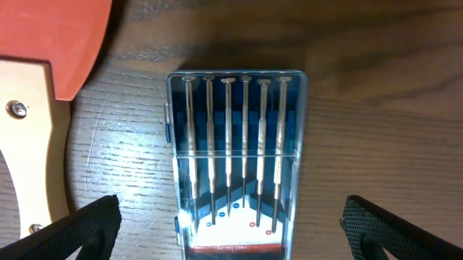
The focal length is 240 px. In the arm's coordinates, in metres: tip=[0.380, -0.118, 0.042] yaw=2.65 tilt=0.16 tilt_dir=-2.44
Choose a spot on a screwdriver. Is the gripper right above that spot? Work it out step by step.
Screwdriver: pixel (283, 79)
Where the gripper would land: (225, 166)
Error right in the image ~ 0.031 m
Error up in the image ~ 0.051 m
Image right, in the arm's axes = (cos(yaw), sin(yaw)) = (cos(2.65), sin(2.65)) = (-0.882, 0.472)
Image up, in the arm's axes = (-sin(yaw), cos(yaw)) = (-0.472, -0.882)
Move = error right * image right + error up * image up = 0.031 * (-0.882, 0.472) + 0.051 * (-0.472, -0.882) = (-0.051, -0.030) m
Target = tip + move = (0.380, -0.118) + (-0.051, -0.030) = (0.329, -0.148) m
Length of the move = sqrt((-0.051)**2 + (-0.030)**2) = 0.059 m
Lined up (within 0.02 m)? 0.059 >= 0.02, so no
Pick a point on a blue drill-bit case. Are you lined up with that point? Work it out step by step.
Blue drill-bit case: pixel (232, 239)
Where the gripper would land: (225, 166)
Error right in the image ~ 0.005 m
Error up in the image ~ -0.058 m
Image right, in the arm's axes = (cos(yaw), sin(yaw)) = (cos(2.65), sin(2.65)) = (-0.882, 0.472)
Image up, in the arm's axes = (-sin(yaw), cos(yaw)) = (-0.472, -0.882)
Move = error right * image right + error up * image up = 0.005 * (-0.882, 0.472) + (-0.058) * (-0.472, -0.882) = (0.023, 0.054) m
Target = tip + move = (0.380, -0.118) + (0.023, 0.054) = (0.403, -0.064) m
Length of the move = sqrt(0.023**2 + 0.054**2) = 0.059 m
Lined up (within 0.02 m)? 0.059 >= 0.02, so no
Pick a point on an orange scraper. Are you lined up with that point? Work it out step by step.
Orange scraper: pixel (52, 29)
Where the gripper would land: (225, 166)
Error right in the image ~ -0.081 m
Error up in the image ~ 0.075 m
Image right, in the arm's axes = (cos(yaw), sin(yaw)) = (cos(2.65), sin(2.65)) = (-0.882, 0.472)
Image up, in the arm's axes = (-sin(yaw), cos(yaw)) = (-0.472, -0.882)
Move = error right * image right + error up * image up = -0.081 * (-0.882, 0.472) + 0.075 * (-0.472, -0.882) = (0.036, -0.104) m
Target = tip + move = (0.380, -0.118) + (0.036, -0.104) = (0.416, -0.222) m
Length of the move = sqrt(0.036**2 + (-0.104)**2) = 0.110 m
Lined up (within 0.02 m)? 0.110 >= 0.02, so no
